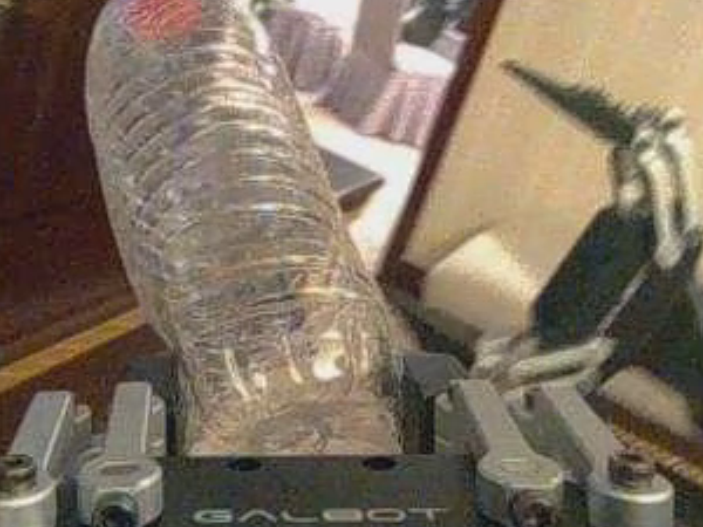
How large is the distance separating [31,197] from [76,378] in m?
0.116

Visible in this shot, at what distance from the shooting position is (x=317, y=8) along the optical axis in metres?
4.657

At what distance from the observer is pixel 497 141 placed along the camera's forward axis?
262.1cm

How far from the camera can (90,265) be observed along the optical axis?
0.479 meters

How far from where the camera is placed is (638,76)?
95.39 inches

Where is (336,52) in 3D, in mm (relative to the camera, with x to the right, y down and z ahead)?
(-77, -1037, 4482)

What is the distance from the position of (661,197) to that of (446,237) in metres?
2.331

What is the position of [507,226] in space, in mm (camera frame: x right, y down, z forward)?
(429, -111, 2658)

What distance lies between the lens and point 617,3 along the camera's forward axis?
7.883 feet

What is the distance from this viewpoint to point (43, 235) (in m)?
0.486

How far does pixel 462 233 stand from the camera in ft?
8.895

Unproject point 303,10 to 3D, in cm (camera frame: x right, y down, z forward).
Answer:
(-23.4, -123.4, 441.2)

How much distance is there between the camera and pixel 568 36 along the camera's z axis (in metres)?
2.468

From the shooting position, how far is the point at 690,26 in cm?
234.9
